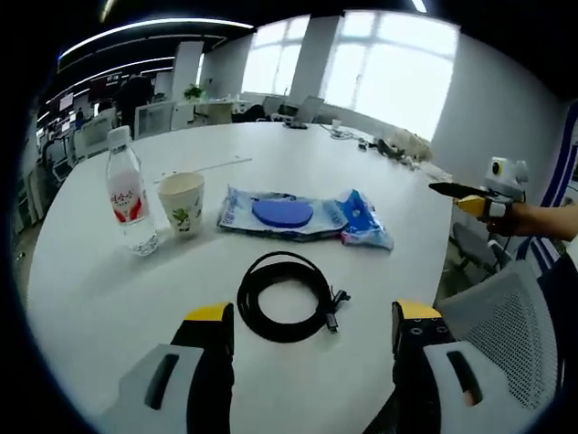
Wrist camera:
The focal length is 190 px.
Operator: How far into the scene is the spot at pixel (350,107), counting from the camera, in cm? Number only.
Robot: 223.3
Operator: Not the pixel distance, the real one: how far is the spot at pixel (154,171) from the spot at pixel (372,120), in cm? Number only.
Robot: 243.6
Operator: Depth-wise, how much farther is the spot at pixel (313,159) than the spot at pixel (154,171), in cm? Number only.
Robot: 21.8
Operator: How far is the spot at pixel (335,303) from where the picture was taken, in cm? Number only.
Robot: 20.4
Operator: Can you measure the spot at pixel (350,107) to the spot at pixel (313,159), in cm? Number only.
Robot: 216.8
Operator: Estimate how far from the lens the spot at pixel (372,120) is. In cm, please. Number only.
Robot: 207.8
